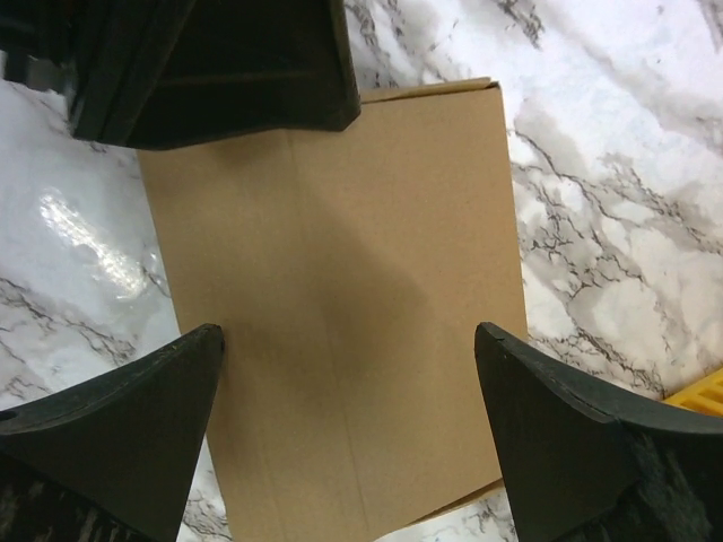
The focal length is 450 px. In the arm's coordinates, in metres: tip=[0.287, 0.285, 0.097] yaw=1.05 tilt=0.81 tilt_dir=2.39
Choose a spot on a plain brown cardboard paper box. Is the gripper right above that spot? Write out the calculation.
Plain brown cardboard paper box: at (350, 254)
Going straight down, the gripper lands at: (337, 322)
Error right in the image ≈ 0.006 m
Error up in the image ≈ 0.025 m
Image right, in the arm's axes = (cos(yaw), sin(yaw)) = (cos(1.05), sin(1.05)) = (0.498, 0.867)
Image up, in the arm's axes = (-sin(yaw), cos(yaw)) = (-0.867, 0.498)
Move = error right × image right + error up × image up = 0.006 × (0.498, 0.867) + 0.025 × (-0.867, 0.498) = (-0.019, 0.018) m
Target = tip + move = (0.287, 0.285) + (-0.019, 0.018) = (0.268, 0.303) m
Length of the move = √((-0.019)² + 0.018²) = 0.026 m
Lined up (within 0.02 m)? 0.026 ≥ 0.02, so no
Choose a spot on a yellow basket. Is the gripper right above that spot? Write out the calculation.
Yellow basket: at (702, 398)
Going straight down, the gripper lands at: (337, 322)
Error right in the image ≈ 0.223 m
Error up in the image ≈ -0.065 m
Image right, in the arm's axes = (cos(yaw), sin(yaw)) = (cos(1.05), sin(1.05)) = (0.498, 0.867)
Image up, in the arm's axes = (-sin(yaw), cos(yaw)) = (-0.867, 0.498)
Move = error right × image right + error up × image up = 0.223 × (0.498, 0.867) + (-0.065) × (-0.867, 0.498) = (0.167, 0.161) m
Target = tip + move = (0.287, 0.285) + (0.167, 0.161) = (0.454, 0.446) m
Length of the move = √(0.167² + 0.161²) = 0.232 m
Lined up (within 0.02 m)? 0.232 ≥ 0.02, so no
